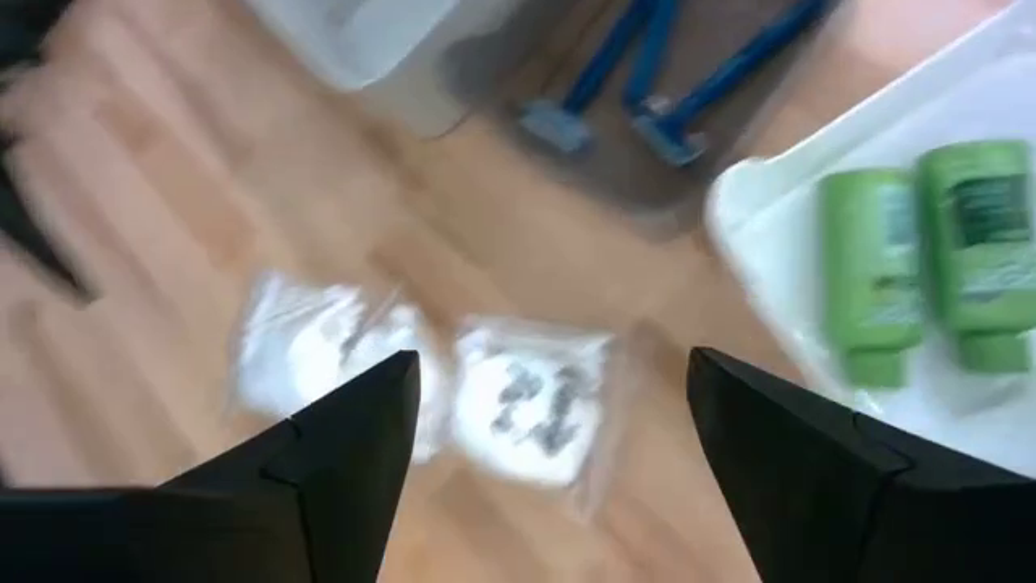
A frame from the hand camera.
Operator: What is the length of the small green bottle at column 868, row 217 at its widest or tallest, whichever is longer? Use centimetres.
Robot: About 9.6 cm.
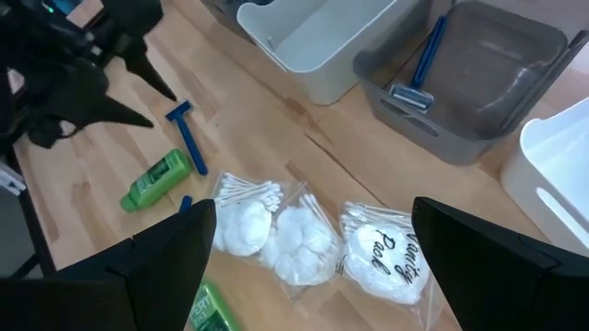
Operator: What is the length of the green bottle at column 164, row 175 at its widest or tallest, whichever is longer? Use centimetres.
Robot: About 10.3 cm.
